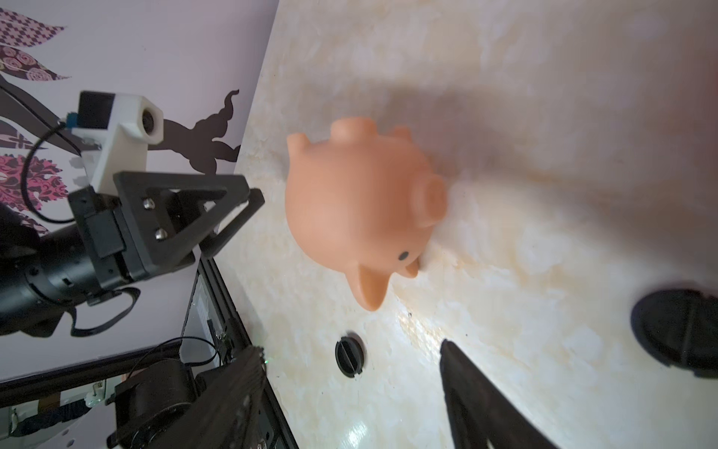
Which is closer to the camera if you compare the surface at column 215, row 49 and the surface at column 400, row 301?
the surface at column 400, row 301
Measure the straight-line distance from the surface at column 504, row 74 to the surface at column 231, row 102.
~48.1 cm
Give an estimate of the distance between the surface at column 290, row 382 and the surface at column 252, row 71.
~50.5 cm
